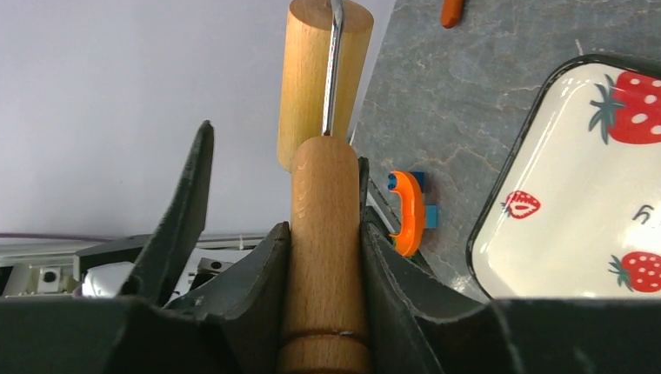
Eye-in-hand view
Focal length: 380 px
Which object lies further away from the lens, point (438, 275) or point (127, 169)?
Point (127, 169).

Which is at a greater distance from the camera, point (166, 16) or point (317, 131)?
Point (166, 16).

distance camera point (33, 141)
638 mm.

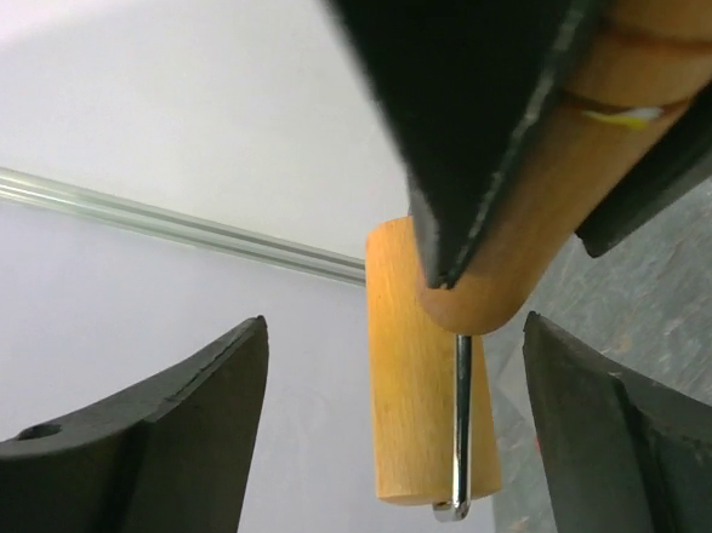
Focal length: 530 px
Which object lies further away from the lens, point (283, 343) or point (303, 95)?
Point (283, 343).

Which is at a greater distance from the camera, point (535, 374) or point (283, 75)?
Point (283, 75).

distance camera point (20, 343)
631 mm.

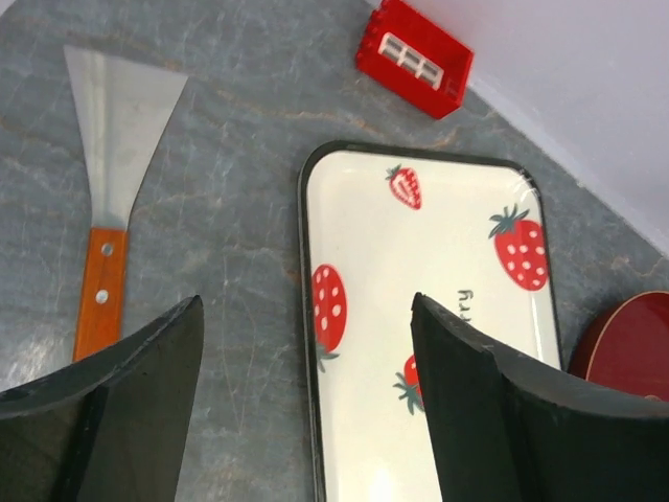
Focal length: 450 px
Which object lies further away from the lens, point (115, 194) or point (277, 179)?
Point (277, 179).

Which is at a greater distance from the camera, point (628, 165) or point (194, 267)?
Point (628, 165).

distance camera point (341, 280)
365 mm.

